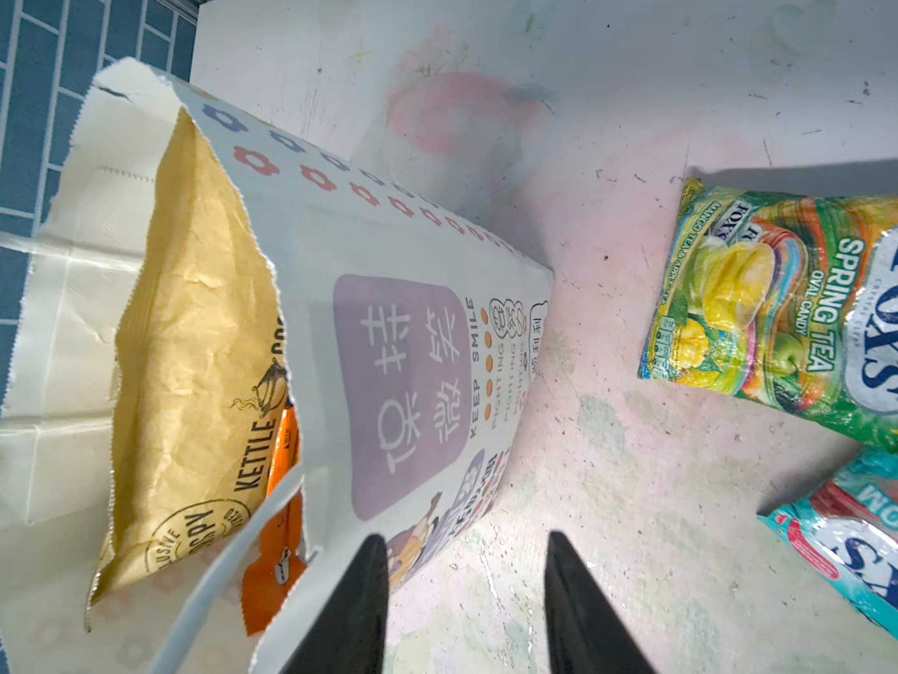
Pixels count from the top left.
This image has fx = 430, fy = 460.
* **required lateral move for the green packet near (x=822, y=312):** right
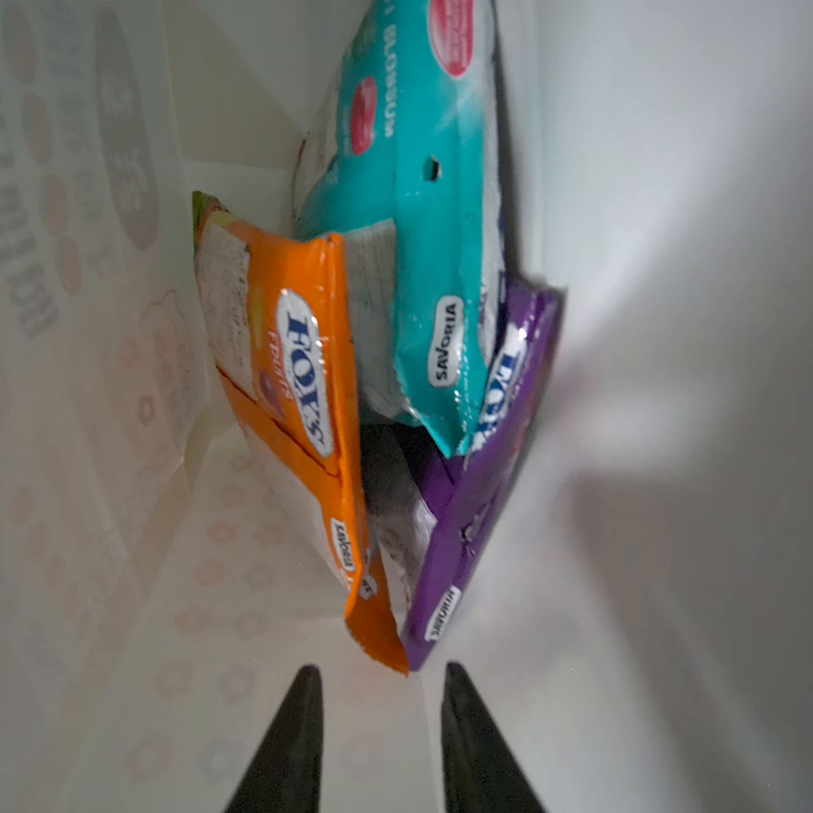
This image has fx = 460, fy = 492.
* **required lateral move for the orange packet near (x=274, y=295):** left
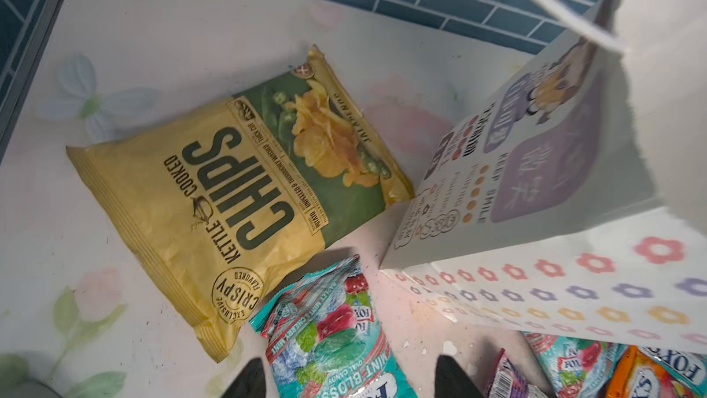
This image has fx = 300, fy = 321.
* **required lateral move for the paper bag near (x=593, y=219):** right
